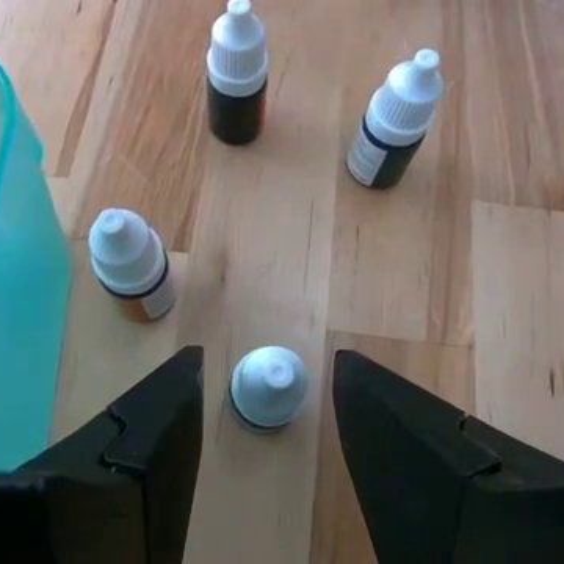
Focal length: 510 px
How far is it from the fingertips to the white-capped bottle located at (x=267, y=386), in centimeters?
1.0
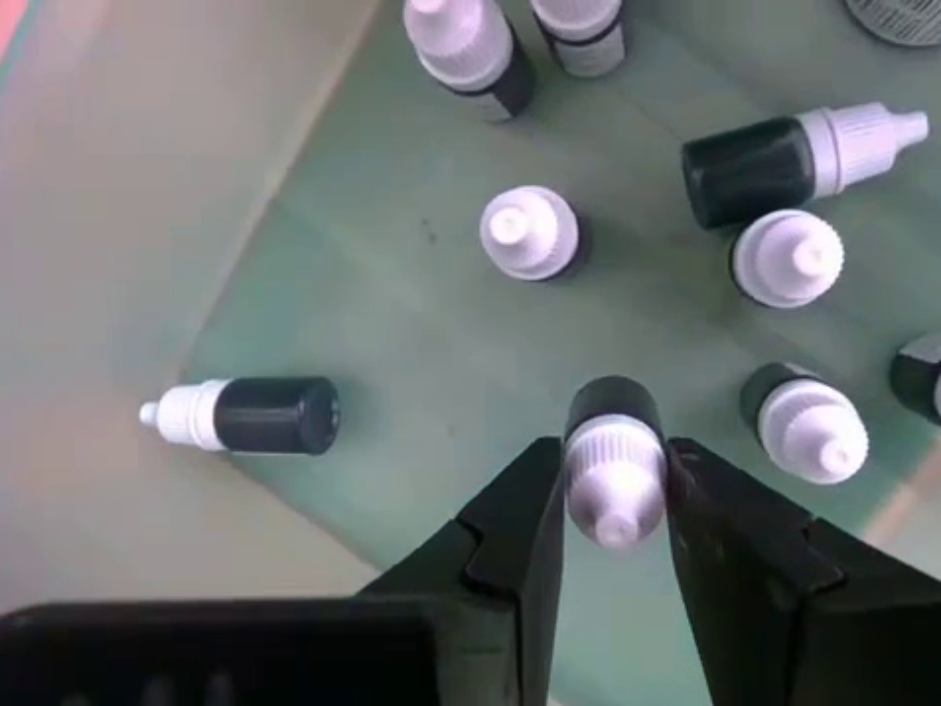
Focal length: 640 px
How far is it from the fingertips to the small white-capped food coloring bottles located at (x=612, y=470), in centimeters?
1.1
